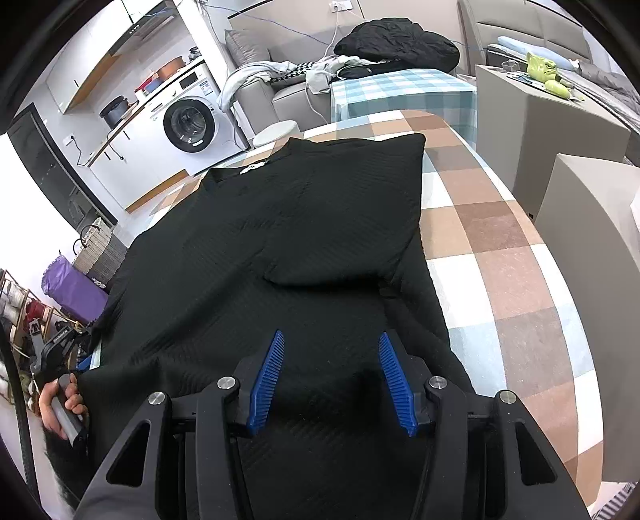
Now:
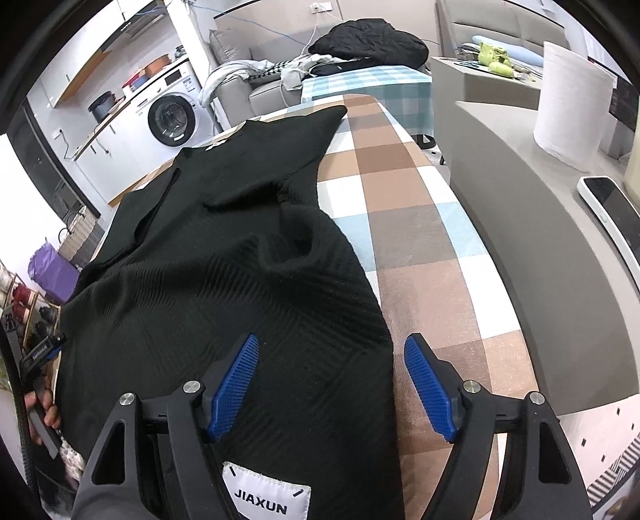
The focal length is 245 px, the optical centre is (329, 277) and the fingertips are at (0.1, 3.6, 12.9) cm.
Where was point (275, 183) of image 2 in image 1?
[381, 274]
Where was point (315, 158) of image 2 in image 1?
[416, 224]
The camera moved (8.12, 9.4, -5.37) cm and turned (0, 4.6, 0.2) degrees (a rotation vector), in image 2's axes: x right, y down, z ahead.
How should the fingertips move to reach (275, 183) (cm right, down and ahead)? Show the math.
In image 1: (381, 274)
Lens distortion: too large to triangulate
Depth by eye ≈ 25.0 cm
Right of the camera ≈ -5.9 cm
Down from the camera ≈ -10.3 cm
Offset = (right, down, depth) - fingertips = (-5.9, -10.3, 25.0) - (0.1, 3.6, 12.9) = (-6.0, -13.9, 12.1) cm
Between the fingers? no
